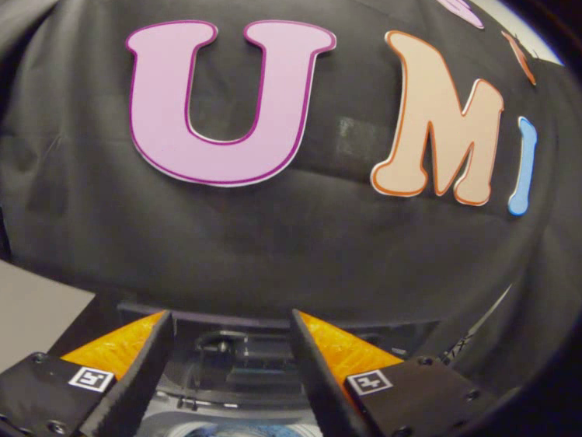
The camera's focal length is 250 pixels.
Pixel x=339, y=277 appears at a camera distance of 399 millimeters.
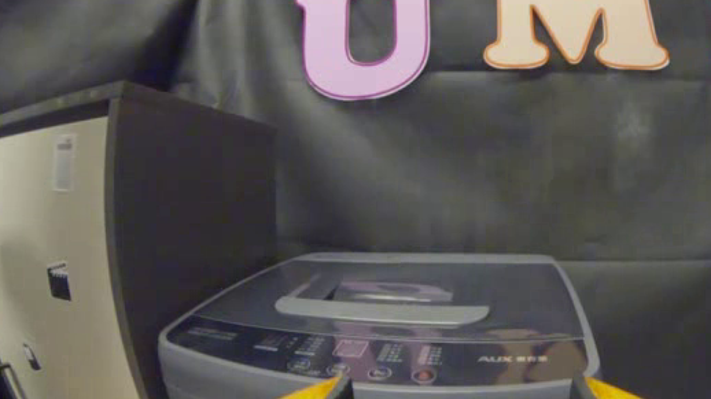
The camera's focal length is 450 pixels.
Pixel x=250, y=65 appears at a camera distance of 890 millimeters.
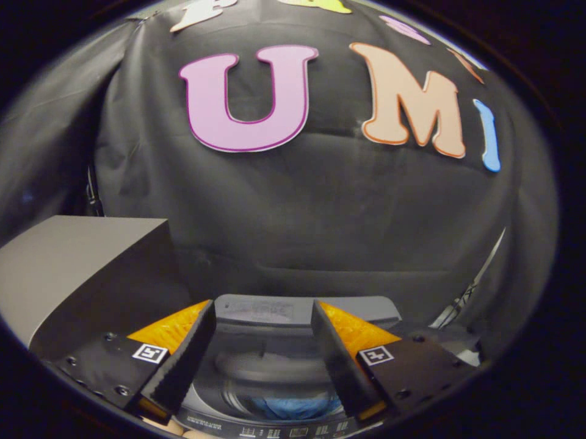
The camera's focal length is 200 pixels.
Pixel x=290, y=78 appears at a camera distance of 283 millimeters.
